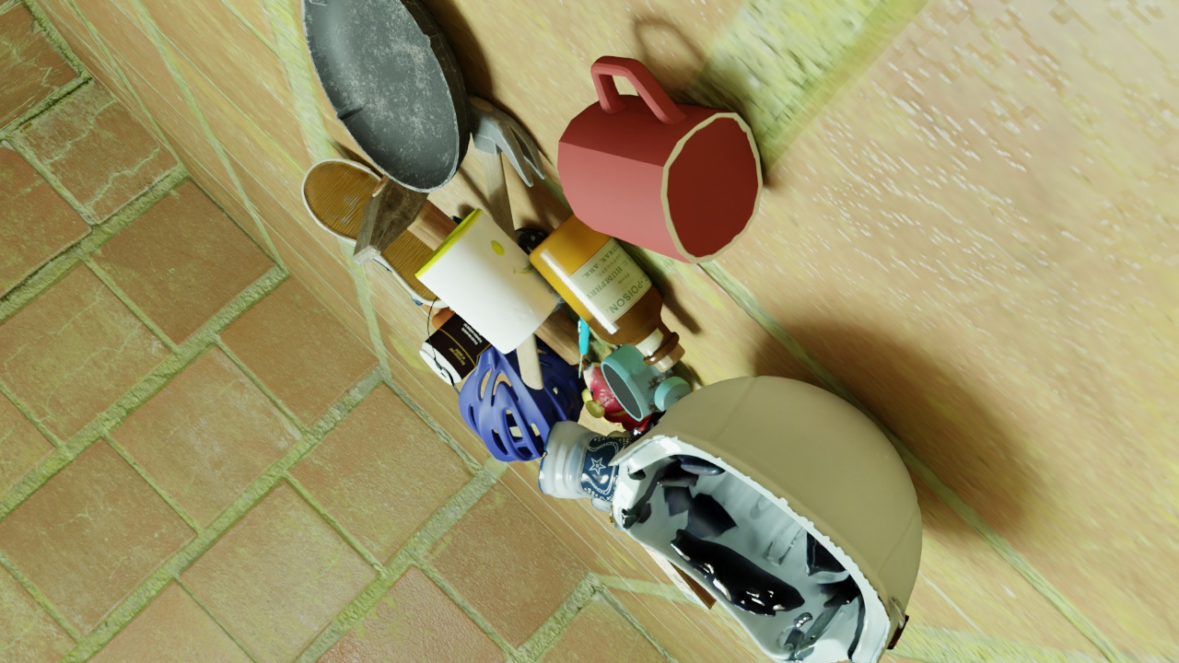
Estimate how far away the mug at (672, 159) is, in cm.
50.7
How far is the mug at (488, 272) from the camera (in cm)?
75.1
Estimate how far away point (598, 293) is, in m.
0.70
